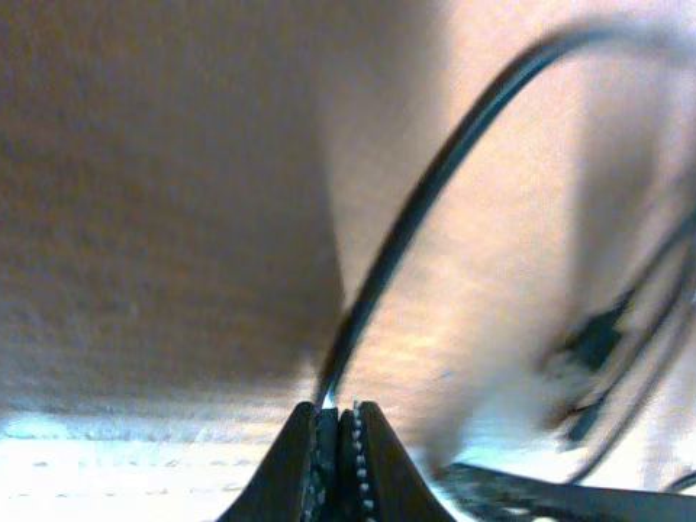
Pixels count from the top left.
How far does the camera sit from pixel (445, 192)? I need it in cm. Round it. Approximately 11cm.
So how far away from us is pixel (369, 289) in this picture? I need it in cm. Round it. About 11cm.
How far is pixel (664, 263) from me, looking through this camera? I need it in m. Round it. About 0.22m.
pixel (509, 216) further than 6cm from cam Yes
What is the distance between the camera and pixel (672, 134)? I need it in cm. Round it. Depth: 17cm.
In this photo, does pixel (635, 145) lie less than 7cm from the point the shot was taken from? No
